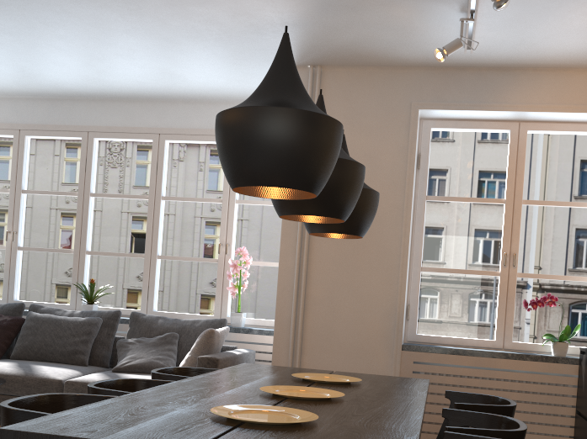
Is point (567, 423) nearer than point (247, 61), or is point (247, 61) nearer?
point (567, 423)

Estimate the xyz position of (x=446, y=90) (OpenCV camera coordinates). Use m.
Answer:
(1.08, -0.91, 5.39)

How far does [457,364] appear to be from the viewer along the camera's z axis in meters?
5.13

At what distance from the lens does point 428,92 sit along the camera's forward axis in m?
5.42

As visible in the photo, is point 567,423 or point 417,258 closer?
point 567,423

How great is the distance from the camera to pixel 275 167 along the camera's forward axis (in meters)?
2.26

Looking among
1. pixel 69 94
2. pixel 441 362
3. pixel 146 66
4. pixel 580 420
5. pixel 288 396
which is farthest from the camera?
pixel 69 94

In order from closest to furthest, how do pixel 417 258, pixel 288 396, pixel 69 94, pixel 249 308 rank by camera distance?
pixel 288 396 < pixel 417 258 < pixel 69 94 < pixel 249 308

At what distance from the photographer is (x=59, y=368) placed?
17.9 feet

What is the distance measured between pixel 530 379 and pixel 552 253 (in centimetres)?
4843

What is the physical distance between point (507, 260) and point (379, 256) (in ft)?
3.07

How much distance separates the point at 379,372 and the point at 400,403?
227cm

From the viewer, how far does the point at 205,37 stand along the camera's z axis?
5163mm

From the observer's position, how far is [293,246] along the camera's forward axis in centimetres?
548

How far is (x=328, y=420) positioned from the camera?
2440 millimetres

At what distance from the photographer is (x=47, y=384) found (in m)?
5.11

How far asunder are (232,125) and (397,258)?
3.22m

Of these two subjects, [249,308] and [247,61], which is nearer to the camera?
[247,61]

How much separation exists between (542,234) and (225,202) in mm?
47970

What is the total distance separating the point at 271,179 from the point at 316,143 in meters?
0.17

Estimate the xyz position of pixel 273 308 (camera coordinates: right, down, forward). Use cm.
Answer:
(-165, 722, 6017)

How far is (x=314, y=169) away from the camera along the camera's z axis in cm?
230

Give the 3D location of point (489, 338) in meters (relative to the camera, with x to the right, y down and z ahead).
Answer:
(14.20, 8.60, 53.19)
